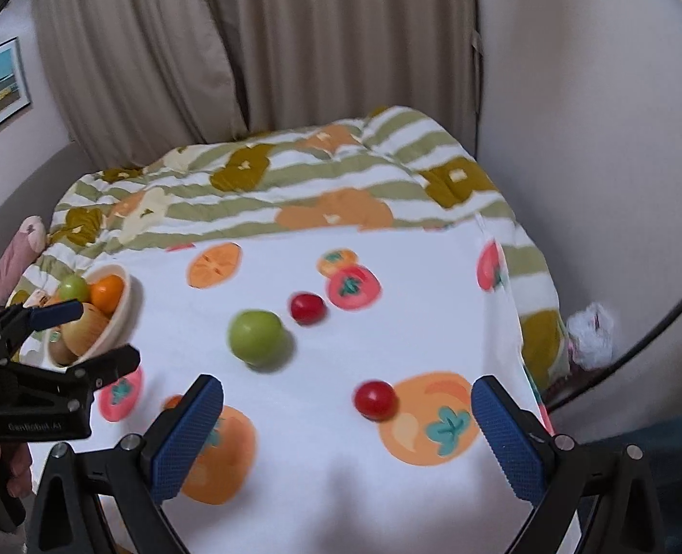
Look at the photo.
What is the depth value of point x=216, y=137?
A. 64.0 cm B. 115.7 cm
B
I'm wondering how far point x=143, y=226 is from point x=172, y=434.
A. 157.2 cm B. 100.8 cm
B
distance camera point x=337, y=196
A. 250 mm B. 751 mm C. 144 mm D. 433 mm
B
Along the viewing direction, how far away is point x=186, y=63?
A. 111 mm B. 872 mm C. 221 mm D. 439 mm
B
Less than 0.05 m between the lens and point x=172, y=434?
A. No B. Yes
A
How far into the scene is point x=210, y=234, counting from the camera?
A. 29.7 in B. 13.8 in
A
